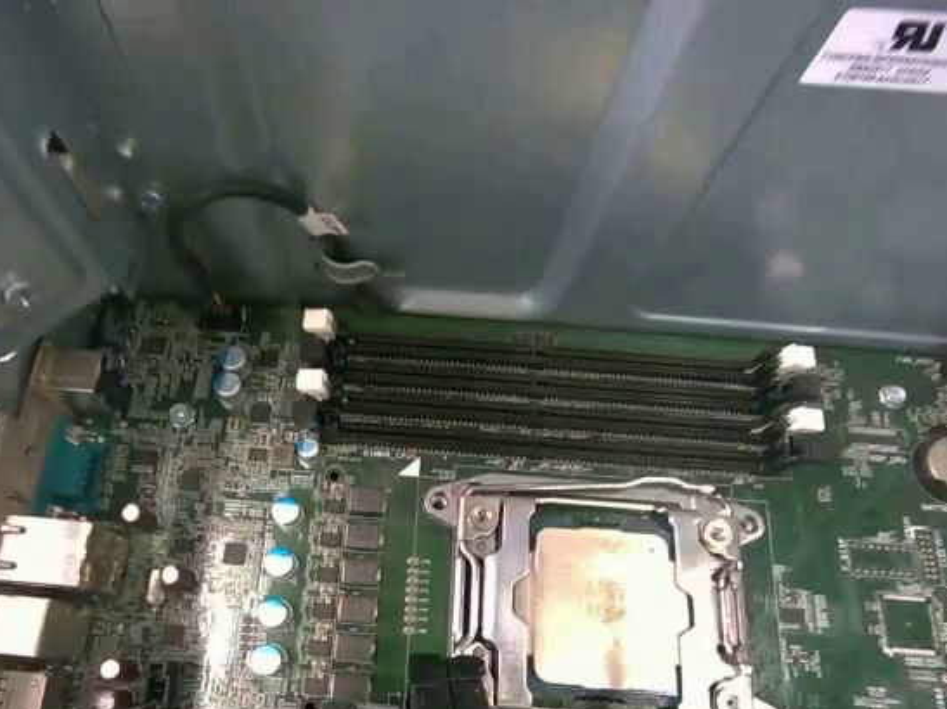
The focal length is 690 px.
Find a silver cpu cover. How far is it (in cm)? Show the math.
Position in the image: (625, 613)
Edges: (453, 612), (744, 618)
Size in pixels = √((744 − 453)² + (618 − 612)²) = 291 px
Actual size ≈ 8.2 cm
Distance from the camera = focal length × actual size / size in pixels = 690 × 8.2 / 291 = 19.4 cm
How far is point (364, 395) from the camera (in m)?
0.21
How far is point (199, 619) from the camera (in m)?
0.19
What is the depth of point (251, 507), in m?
0.20
